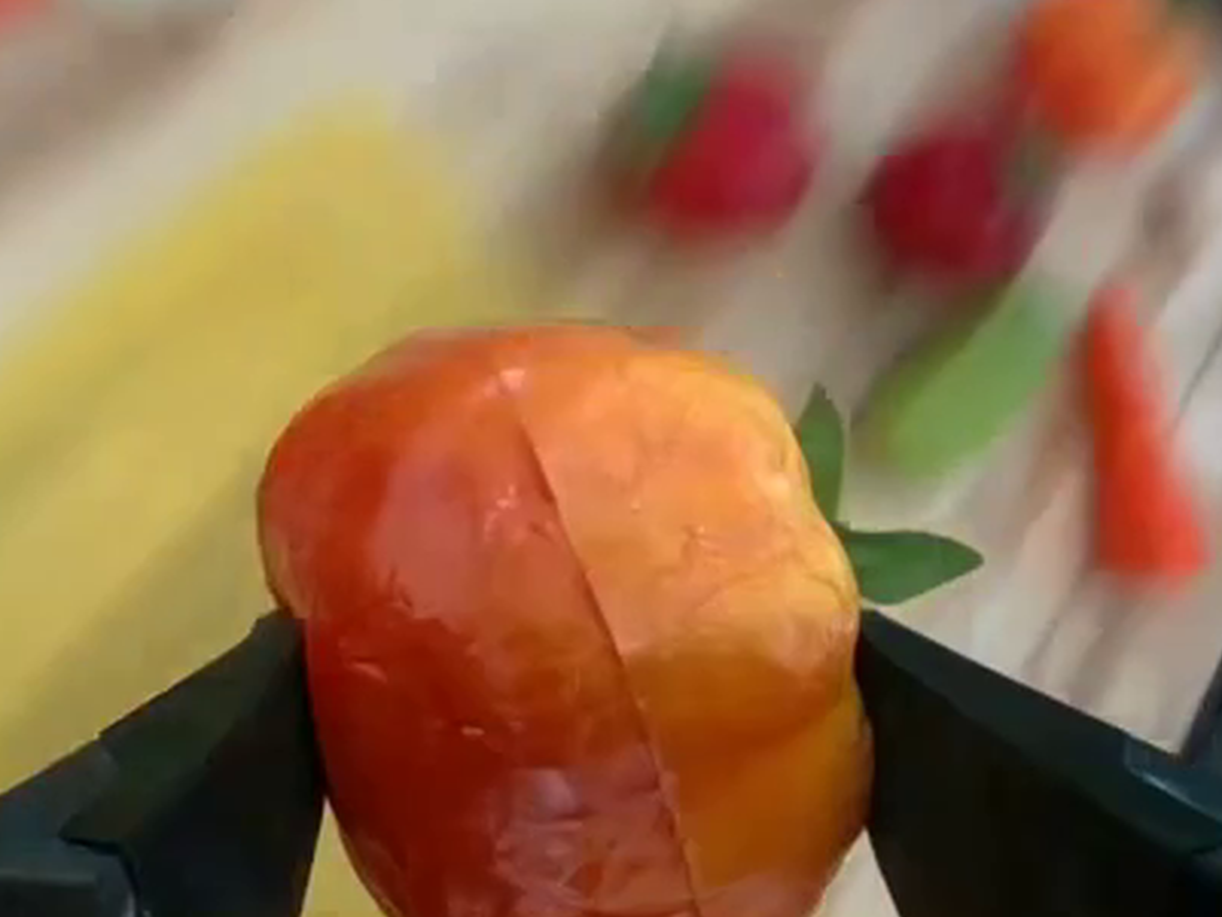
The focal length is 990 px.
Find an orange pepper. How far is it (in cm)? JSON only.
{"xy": [574, 668], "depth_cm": 8.6}
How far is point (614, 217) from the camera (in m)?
0.357
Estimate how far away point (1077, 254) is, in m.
0.475
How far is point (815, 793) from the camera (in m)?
0.091
